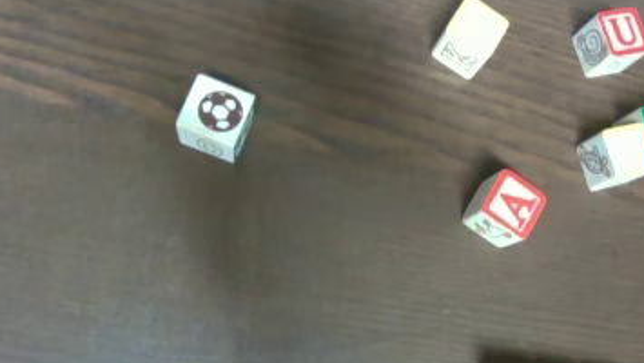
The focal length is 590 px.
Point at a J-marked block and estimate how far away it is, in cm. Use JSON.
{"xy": [508, 202], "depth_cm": 31.6}
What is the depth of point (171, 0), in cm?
32.7
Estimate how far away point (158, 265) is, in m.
0.297
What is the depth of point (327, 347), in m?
0.309
